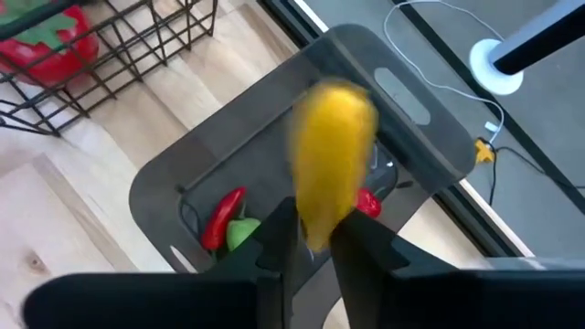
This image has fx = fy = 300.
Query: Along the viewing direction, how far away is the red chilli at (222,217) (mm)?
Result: around 222mm
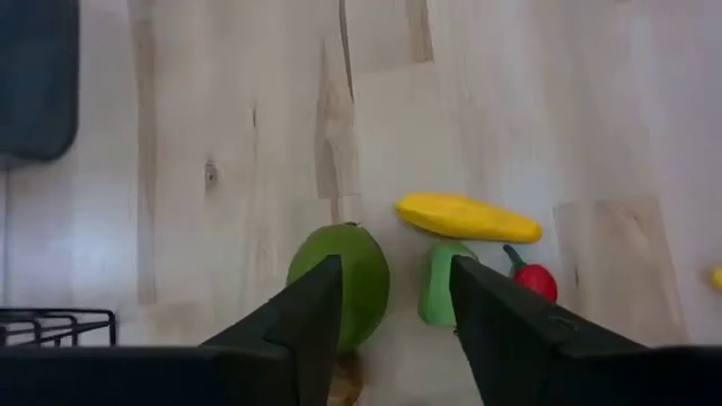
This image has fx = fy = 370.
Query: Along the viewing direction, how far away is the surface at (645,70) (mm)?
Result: around 165mm
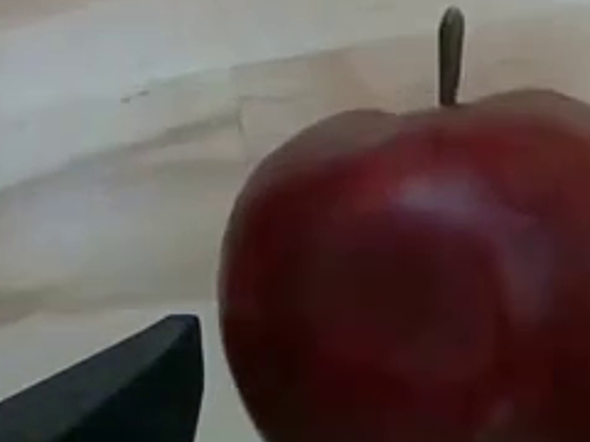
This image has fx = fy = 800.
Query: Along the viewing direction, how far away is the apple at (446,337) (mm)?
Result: around 91mm
